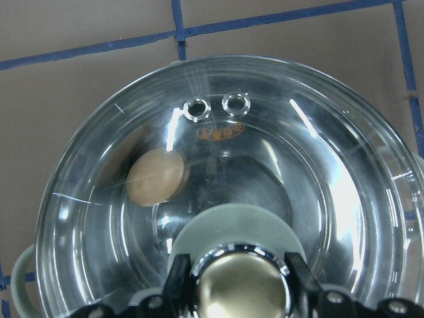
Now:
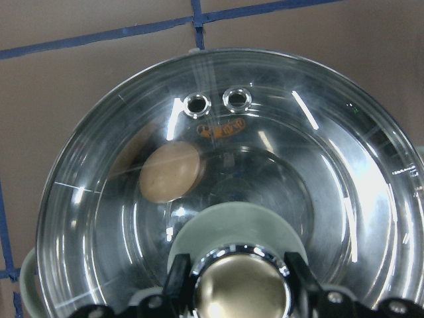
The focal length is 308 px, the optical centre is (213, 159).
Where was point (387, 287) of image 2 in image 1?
[356, 280]
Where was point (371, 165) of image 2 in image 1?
[339, 167]
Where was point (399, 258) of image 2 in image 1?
[366, 252]
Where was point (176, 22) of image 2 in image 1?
[159, 36]
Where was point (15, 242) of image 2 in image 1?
[4, 251]
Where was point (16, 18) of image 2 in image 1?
[4, 32]
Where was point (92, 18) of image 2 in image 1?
[78, 32]
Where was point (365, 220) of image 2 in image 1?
[336, 219]
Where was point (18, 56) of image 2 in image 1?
[6, 69]
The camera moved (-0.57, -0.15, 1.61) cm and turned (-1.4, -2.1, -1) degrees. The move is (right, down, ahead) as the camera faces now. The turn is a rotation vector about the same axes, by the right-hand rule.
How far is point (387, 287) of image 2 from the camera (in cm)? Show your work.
Match in image 1: (356, 280)
Lens distortion: small
With the camera's turn undone = (356, 280) rotated by (1.4, 2.1, 1) degrees = (366, 276)
Parallax in x = 366 − 387 = -21 px
Pixels from centre = 366 − 213 = 153 px
Depth = (focal length × move right − pixels from centre × move ahead) ÷ parallax = (308 × (-0.57) − 153 × 1.61) ÷ (-21) = (-175.56 − 246.33) ÷ (-21) = -421.89 ÷ (-21) = 20.1 cm
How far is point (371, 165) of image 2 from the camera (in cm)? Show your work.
Match in image 1: (339, 167)
Lens distortion: small
With the camera's turn undone = (339, 167) rotated by (1.4, 2.1, 1) degrees = (352, 162)
Parallax in x = 352 − 371 = -19 px
Pixels from centre = 352 − 213 = 139 px
Depth = (focal length × move right − pixels from centre × move ahead) ÷ parallax = (308 × (-0.57) − 139 × 1.61) ÷ (-19) = (-175.56 − 223.79) ÷ (-19) = -399.35 ÷ (-19) = 21.0 cm
